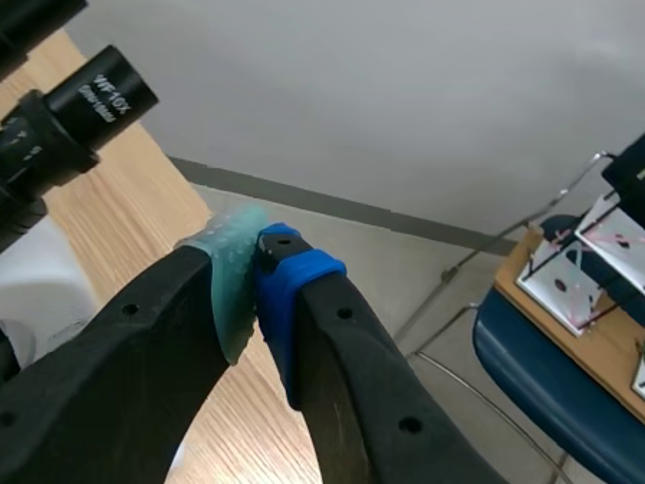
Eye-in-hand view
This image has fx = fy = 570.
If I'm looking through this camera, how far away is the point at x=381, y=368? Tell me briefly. 7.7 cm or so.
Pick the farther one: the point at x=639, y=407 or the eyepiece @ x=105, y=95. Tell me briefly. Farther: the point at x=639, y=407
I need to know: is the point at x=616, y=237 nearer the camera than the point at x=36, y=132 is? no
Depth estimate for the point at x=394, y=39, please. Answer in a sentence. That's 107.2 cm.
